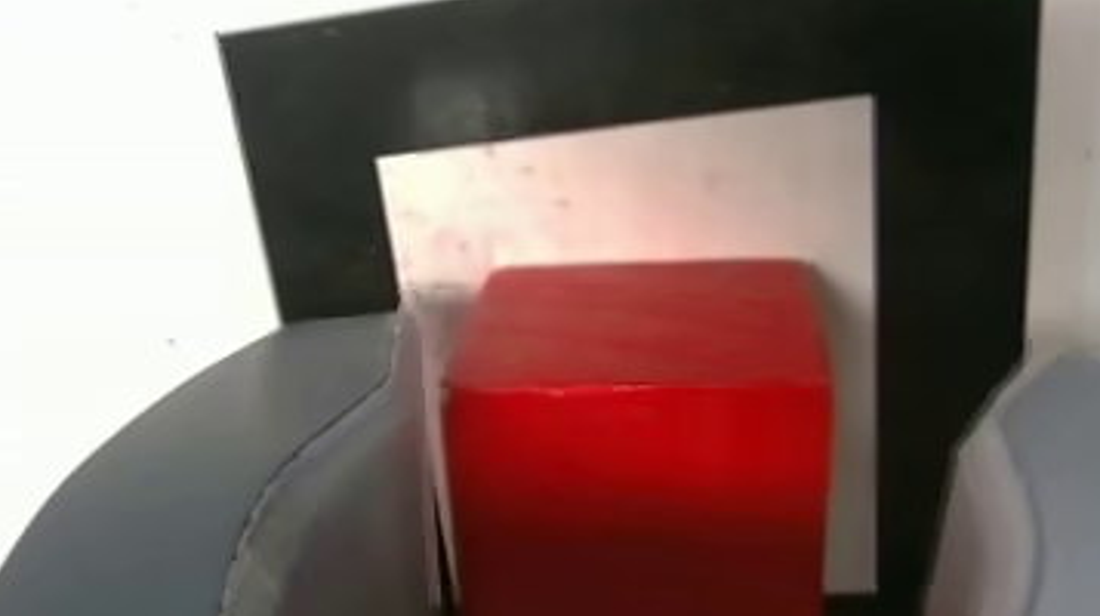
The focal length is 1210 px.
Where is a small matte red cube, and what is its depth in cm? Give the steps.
Pixel: (639, 408)
Edge pixels: (451, 482), (827, 482)
Size in pixels = 827 - 451 = 376 px
Physical size: about 3.9 cm
Depth = focal length * physical size / size in pixels = 1210 * 3.9 / 376 = 12.6 cm
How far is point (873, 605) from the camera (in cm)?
17.3
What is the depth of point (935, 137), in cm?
14.4
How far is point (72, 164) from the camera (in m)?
0.167
